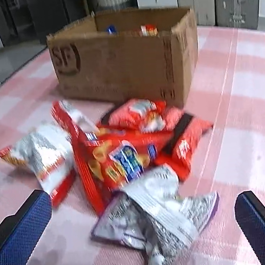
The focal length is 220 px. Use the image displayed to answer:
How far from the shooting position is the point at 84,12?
2316mm

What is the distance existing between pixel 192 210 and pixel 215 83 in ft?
0.805

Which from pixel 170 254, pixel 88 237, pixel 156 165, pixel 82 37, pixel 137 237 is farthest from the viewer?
pixel 82 37

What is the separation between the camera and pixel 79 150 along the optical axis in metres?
0.191

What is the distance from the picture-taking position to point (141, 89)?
29.6 centimetres

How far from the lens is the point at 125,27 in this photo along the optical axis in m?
0.403

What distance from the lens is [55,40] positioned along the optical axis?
0.297 metres

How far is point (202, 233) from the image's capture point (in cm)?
17.3

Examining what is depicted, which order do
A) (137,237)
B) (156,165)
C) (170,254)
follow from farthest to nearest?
(156,165), (137,237), (170,254)

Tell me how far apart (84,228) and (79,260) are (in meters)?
0.032

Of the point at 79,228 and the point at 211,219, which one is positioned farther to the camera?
the point at 79,228

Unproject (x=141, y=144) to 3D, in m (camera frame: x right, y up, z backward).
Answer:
(0.008, -0.011, -0.199)

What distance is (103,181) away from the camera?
19.1 centimetres

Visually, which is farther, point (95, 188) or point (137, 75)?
point (137, 75)

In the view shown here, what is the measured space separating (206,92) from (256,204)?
257mm

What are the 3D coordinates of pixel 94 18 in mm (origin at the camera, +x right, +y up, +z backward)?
(-80, 233, -409)

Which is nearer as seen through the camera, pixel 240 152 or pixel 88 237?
pixel 88 237

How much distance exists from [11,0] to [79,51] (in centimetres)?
302.2

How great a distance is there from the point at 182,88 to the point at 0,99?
411mm

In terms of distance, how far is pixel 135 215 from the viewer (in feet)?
0.512

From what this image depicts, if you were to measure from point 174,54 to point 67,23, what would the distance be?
7.880 ft

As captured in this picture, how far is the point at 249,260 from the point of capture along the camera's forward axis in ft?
0.470

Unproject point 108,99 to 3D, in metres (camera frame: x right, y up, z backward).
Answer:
(-0.036, 0.050, -0.334)
